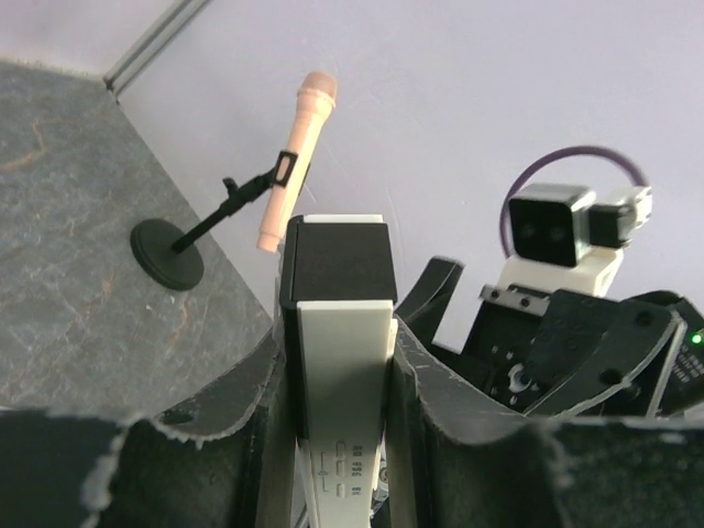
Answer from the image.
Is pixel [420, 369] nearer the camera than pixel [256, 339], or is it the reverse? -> Pixel [420, 369].
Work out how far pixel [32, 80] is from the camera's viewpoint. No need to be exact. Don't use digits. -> Sixty-four centimetres.
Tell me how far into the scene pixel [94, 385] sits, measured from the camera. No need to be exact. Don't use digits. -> Forty-six centimetres.
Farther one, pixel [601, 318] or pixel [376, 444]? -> Pixel [601, 318].
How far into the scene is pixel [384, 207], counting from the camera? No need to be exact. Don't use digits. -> Eighty centimetres.
